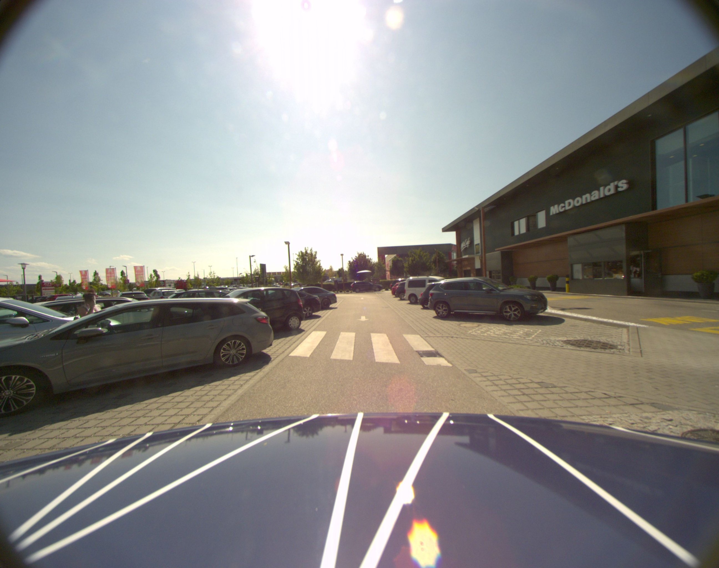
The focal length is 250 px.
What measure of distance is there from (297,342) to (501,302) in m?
7.19

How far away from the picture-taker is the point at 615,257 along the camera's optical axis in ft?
45.0

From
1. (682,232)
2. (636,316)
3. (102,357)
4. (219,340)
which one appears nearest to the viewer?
(102,357)

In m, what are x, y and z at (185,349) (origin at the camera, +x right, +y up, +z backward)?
(-3.14, -1.11, -4.52)

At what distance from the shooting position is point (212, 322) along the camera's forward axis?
5134 mm

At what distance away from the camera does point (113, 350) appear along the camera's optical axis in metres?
3.91

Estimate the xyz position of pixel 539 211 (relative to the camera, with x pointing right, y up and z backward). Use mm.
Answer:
(14797, 6228, -20944)

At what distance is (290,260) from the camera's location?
85.4ft

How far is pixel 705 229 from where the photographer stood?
10872mm

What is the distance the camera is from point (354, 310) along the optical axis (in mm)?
15621

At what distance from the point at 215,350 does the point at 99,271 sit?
8821 cm

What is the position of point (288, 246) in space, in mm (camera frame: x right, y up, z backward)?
(-7404, 4143, -25822)

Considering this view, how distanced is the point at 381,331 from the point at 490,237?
83.1 feet

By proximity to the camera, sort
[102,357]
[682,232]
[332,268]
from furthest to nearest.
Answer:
[332,268] > [682,232] > [102,357]

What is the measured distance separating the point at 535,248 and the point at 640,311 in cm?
1300

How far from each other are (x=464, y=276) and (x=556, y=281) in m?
18.5

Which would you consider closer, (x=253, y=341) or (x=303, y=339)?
(x=253, y=341)

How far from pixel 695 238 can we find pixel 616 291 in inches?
141

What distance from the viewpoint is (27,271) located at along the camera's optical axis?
22.7 meters

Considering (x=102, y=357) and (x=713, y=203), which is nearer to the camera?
(x=102, y=357)

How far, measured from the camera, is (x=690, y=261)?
11.4 m

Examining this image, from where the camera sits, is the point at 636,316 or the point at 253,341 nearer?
the point at 253,341

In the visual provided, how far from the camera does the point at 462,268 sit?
37473 mm
